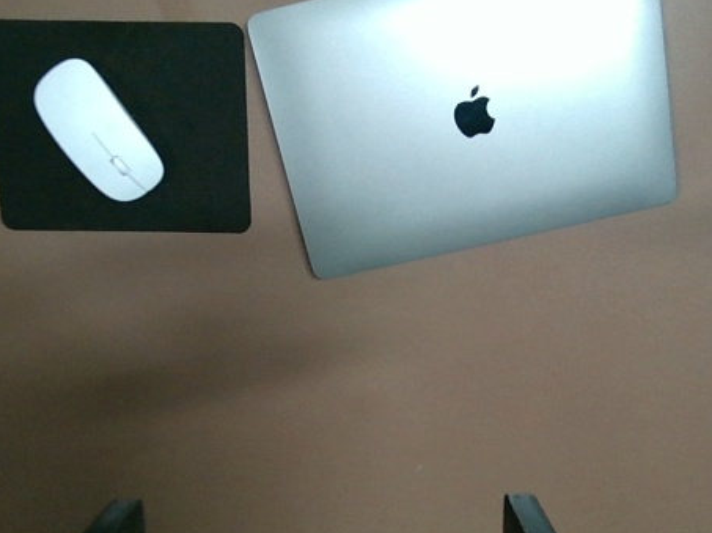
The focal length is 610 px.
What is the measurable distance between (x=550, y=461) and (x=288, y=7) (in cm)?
45.1

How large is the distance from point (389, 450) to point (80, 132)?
372mm

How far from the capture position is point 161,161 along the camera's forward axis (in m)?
0.487

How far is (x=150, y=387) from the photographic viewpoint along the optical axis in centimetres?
54.2

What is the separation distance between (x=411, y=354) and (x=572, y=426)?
16.6 centimetres

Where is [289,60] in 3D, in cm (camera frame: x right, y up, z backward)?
(-5.0, 15.5, -46.4)

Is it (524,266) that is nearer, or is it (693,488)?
(524,266)

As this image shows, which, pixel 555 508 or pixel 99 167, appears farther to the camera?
pixel 555 508

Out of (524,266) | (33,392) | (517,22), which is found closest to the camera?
(517,22)

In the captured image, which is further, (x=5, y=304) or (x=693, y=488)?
(x=693, y=488)

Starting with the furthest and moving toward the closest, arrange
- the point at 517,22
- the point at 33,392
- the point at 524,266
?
the point at 33,392
the point at 524,266
the point at 517,22

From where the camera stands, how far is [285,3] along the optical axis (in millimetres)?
458

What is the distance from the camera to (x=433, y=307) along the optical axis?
519mm

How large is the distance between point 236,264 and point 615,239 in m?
0.316

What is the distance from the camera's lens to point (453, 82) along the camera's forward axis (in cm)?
46.6

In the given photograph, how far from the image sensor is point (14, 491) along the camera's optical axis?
572 millimetres

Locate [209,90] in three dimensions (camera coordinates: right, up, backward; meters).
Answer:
(-0.112, 0.136, -0.474)

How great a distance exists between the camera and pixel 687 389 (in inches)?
21.14

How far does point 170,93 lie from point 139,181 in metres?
0.072

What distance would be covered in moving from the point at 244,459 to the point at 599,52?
45.7 centimetres

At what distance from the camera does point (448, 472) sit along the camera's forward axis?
1.845 ft

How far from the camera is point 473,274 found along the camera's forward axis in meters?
0.511

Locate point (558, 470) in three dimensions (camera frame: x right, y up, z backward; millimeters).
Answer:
(190, -191, -560)
